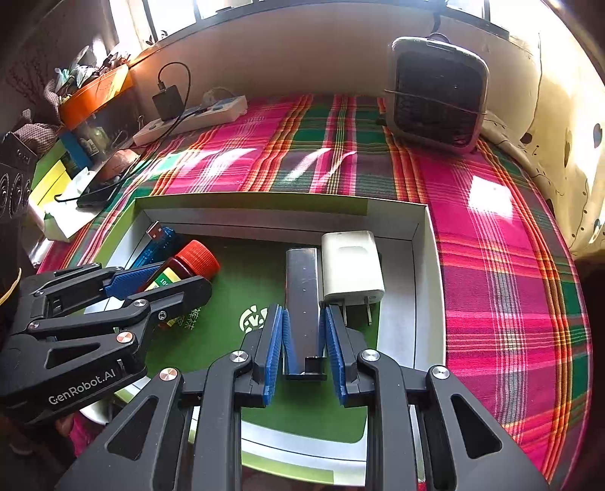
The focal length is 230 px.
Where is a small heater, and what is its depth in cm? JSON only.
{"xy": [435, 90], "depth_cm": 16.6}
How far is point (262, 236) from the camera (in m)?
0.168
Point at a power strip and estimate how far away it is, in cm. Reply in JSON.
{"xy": [193, 117], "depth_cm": 32.4}
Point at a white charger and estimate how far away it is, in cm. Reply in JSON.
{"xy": [352, 264], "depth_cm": 12.4}
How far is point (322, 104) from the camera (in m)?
0.332
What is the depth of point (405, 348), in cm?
11.3
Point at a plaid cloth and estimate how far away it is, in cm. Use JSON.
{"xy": [492, 264], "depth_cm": 13.3}
